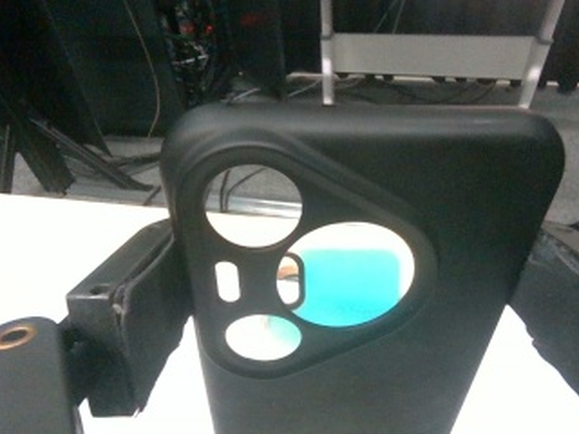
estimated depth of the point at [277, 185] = 1.5 m.
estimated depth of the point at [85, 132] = 1.5 m.
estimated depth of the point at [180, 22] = 1.7 m.
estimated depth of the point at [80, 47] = 1.3 m.
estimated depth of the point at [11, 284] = 0.4 m.
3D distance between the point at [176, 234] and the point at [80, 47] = 1.5 m.
